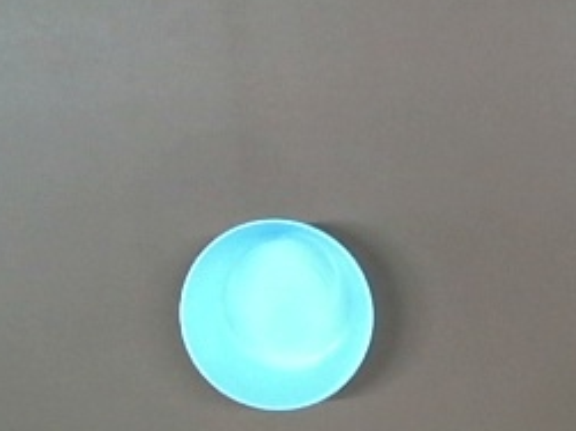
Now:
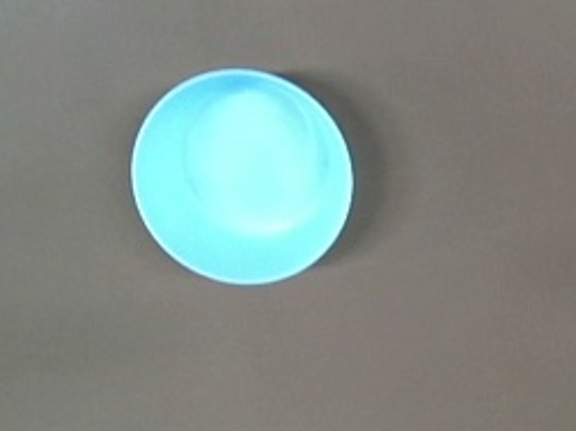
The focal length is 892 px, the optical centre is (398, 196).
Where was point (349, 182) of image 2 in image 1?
[371, 321]
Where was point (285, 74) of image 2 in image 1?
[318, 225]
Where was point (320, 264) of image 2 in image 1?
[341, 395]
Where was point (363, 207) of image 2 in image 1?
[382, 345]
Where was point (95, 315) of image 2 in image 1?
out of view
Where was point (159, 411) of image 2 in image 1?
out of view
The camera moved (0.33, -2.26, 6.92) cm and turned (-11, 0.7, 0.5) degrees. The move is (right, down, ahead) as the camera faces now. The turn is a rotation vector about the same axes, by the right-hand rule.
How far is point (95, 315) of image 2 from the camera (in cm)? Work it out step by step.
In image 1: out of view, so can't triangulate
Depth ≈ 55.3 cm
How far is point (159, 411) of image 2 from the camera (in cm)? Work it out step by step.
In image 1: out of view, so can't triangulate
Depth ≈ 57.1 cm
